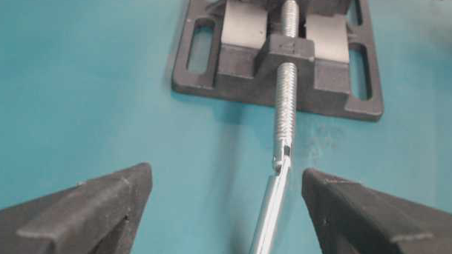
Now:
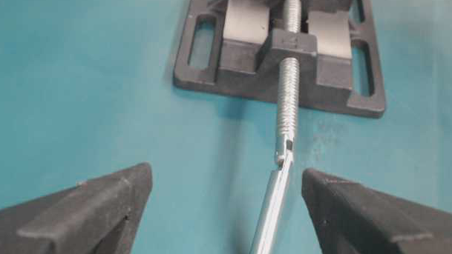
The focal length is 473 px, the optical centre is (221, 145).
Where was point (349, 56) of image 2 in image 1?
[347, 60]
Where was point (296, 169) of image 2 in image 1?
[294, 173]
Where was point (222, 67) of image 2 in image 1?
[220, 72]
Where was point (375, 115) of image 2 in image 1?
[373, 118]
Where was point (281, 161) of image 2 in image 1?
[279, 166]
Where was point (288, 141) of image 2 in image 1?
[286, 147]
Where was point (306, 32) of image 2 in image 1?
[303, 36]
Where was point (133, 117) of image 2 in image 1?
[133, 122]
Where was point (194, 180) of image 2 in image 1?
[192, 185]
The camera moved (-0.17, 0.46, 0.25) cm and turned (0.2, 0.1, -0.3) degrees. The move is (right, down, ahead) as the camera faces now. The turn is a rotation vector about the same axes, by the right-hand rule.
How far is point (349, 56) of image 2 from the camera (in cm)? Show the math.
In image 1: (347, 60)
Lens distortion: small
Without the rotation = (347, 60) rotated by (-0.2, -0.1, 0.3) degrees = (346, 62)
Shift in y = 62 − 56 = 6 px, too small to triangulate
Estimated depth ≈ 36.1 cm
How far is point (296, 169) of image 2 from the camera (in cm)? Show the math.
In image 1: (294, 173)
Lens distortion: small
Without the rotation = (294, 173) rotated by (-0.2, -0.1, 0.3) degrees = (293, 175)
Shift in y = 175 − 169 = 6 px, too small to triangulate
Estimated depth ≈ 32.8 cm
